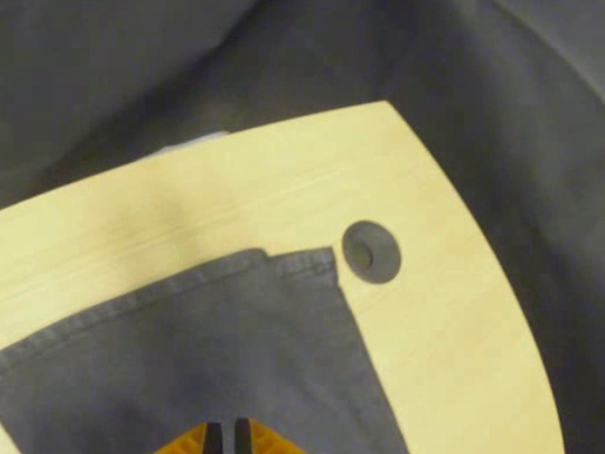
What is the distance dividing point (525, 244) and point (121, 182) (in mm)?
578

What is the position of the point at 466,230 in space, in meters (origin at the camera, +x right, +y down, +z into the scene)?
(0.177, 0.001, 0.377)

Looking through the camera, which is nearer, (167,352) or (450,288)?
(167,352)

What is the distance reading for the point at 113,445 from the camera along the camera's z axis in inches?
6.75

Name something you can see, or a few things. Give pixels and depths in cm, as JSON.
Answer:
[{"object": "light wooden table", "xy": [478, 387], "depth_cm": 29.8}, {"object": "dark grey jeans", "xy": [197, 351], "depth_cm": 21.9}]

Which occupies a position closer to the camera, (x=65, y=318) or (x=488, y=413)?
(x=65, y=318)

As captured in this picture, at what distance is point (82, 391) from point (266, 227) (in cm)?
19.0

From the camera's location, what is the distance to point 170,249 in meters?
0.25

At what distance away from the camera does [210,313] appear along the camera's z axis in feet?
0.76

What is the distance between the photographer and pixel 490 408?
293 millimetres

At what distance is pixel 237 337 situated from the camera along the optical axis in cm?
23.3

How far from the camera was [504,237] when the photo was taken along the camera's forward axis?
22.23 inches

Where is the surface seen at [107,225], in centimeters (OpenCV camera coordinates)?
(-13.9, -0.3, 24.3)

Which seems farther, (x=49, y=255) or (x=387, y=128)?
(x=387, y=128)

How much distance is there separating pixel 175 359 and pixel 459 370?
246mm

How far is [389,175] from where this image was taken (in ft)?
1.21

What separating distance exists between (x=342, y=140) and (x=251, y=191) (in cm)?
12.7

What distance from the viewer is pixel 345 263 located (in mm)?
300
